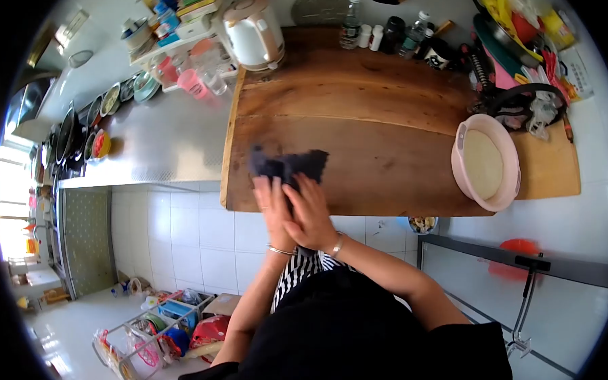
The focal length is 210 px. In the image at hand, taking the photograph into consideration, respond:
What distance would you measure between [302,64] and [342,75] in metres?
0.142

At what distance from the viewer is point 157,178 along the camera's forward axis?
1.345m

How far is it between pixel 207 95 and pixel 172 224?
43.96 inches

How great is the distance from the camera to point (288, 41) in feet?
2.014

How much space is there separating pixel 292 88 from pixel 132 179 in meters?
1.592

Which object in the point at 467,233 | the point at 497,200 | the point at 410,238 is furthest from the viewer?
the point at 410,238

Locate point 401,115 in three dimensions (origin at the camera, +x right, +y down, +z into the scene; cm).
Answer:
(29.9, -23.2, 56.4)

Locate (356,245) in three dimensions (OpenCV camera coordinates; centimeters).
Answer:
(10.2, 10.7, 38.6)

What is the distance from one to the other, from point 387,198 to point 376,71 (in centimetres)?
42.5

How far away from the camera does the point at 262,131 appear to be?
1.909 feet

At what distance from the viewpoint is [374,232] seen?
1.292 m

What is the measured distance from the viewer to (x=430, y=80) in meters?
0.567

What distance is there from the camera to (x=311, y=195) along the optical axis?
0.382 m

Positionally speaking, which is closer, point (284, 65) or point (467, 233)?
point (284, 65)

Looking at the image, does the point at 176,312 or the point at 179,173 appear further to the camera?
the point at 179,173

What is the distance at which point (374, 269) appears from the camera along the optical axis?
0.369m

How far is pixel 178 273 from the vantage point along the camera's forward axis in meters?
1.337

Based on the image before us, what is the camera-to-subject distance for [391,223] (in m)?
1.281

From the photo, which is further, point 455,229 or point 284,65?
point 455,229

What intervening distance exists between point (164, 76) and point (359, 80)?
771 mm

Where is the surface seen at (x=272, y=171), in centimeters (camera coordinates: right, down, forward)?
(-5.6, -3.3, 36.2)

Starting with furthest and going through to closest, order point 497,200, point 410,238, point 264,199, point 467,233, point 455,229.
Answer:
point 410,238, point 455,229, point 467,233, point 497,200, point 264,199

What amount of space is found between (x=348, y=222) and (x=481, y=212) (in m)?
1.244
